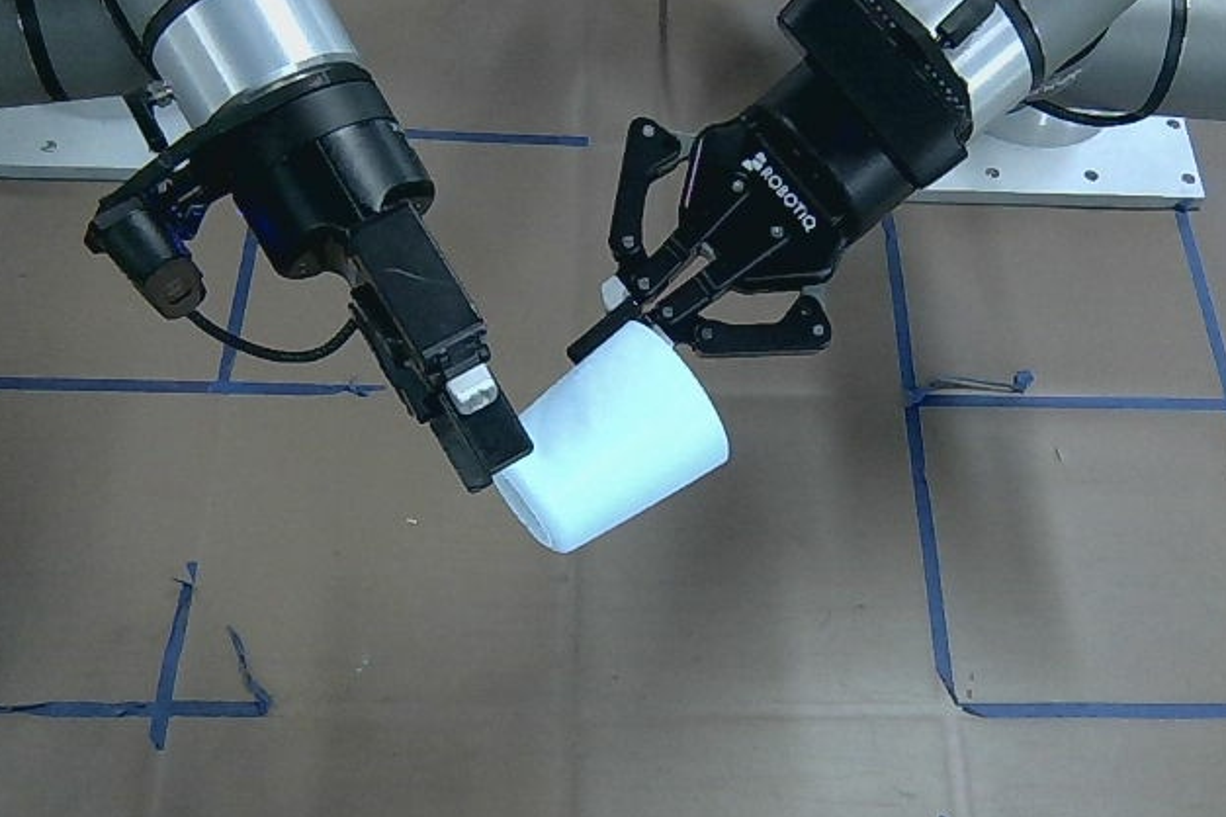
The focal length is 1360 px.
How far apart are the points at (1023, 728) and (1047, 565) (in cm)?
11.9
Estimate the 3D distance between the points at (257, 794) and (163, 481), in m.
0.235
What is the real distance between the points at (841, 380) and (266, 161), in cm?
53.6
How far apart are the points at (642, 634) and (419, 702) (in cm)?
14.7
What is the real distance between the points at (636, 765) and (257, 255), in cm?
49.1
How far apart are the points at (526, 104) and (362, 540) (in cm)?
41.0
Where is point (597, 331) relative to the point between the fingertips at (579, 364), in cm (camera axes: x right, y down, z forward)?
0.8, -1.3, -1.1
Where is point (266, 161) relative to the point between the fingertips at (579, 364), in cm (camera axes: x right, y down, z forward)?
-11.9, -7.4, -6.0
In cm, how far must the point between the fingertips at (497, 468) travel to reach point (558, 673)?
31.5
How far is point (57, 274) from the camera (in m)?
1.002
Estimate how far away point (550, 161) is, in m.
1.084
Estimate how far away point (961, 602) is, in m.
0.906
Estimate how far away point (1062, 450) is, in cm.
97.2
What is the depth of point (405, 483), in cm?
93.1
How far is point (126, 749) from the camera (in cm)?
83.1
